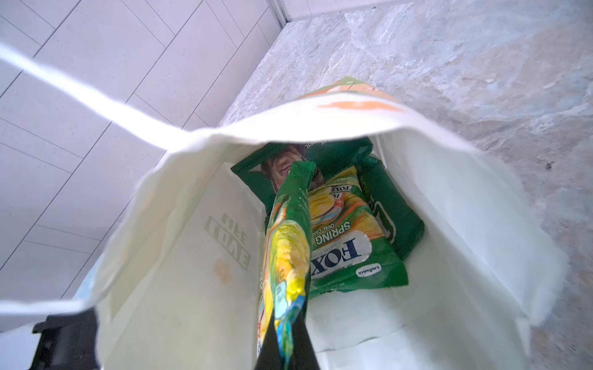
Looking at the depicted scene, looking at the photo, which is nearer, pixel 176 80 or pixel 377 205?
pixel 377 205

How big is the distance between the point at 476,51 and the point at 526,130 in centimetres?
14.0

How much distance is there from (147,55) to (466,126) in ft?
2.012

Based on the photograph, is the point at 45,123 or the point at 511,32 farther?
the point at 45,123

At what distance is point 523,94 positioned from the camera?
249mm

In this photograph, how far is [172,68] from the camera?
0.504 meters

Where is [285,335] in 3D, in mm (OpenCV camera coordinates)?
(0, 44, 72)

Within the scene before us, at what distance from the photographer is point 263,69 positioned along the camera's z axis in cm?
56.6

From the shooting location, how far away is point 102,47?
41.5cm

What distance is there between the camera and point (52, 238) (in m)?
0.461

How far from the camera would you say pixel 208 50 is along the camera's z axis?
0.543 m

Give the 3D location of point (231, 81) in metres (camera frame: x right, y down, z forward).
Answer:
(-0.161, -0.322, 0.610)

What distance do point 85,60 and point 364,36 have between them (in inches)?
21.75

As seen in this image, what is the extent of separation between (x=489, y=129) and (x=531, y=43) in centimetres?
12.8

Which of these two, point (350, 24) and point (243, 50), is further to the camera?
point (243, 50)

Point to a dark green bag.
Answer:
[393, 205]

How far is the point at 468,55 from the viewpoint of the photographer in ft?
0.988

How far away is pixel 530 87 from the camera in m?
0.249
